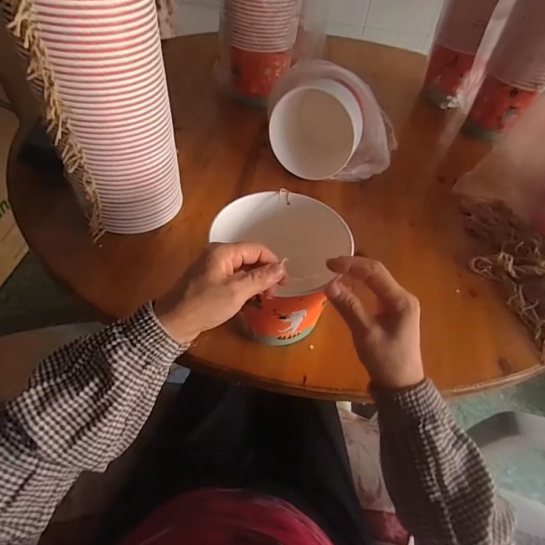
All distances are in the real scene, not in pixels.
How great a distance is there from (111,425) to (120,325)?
74 mm

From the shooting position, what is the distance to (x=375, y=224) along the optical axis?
625 mm

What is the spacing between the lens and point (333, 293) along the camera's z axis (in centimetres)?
31.1

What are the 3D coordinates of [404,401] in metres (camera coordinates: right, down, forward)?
(0.109, 0.107, 0.292)

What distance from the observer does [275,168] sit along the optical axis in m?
0.733

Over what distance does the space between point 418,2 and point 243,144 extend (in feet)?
3.188

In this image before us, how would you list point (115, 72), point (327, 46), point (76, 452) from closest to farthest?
point (76, 452) < point (115, 72) < point (327, 46)

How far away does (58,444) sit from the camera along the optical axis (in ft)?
0.822

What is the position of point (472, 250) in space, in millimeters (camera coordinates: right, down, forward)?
(339, -37, 599)

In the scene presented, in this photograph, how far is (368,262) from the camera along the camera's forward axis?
1.038ft

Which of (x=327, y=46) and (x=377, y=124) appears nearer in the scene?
(x=377, y=124)

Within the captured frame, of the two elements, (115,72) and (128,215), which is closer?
(115,72)

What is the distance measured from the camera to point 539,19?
0.684m

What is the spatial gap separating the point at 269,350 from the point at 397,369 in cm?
20.2

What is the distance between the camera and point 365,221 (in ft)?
2.062

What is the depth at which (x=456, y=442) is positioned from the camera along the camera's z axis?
29.1 cm

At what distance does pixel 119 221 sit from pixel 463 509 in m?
0.555

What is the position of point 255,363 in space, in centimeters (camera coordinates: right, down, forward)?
(-2.2, 11.6, 45.0)

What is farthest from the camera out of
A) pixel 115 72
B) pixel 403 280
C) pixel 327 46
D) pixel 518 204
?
pixel 327 46

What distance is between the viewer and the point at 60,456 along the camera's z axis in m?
0.251

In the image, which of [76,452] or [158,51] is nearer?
[76,452]

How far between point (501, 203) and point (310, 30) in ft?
2.162

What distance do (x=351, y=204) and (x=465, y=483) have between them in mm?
492
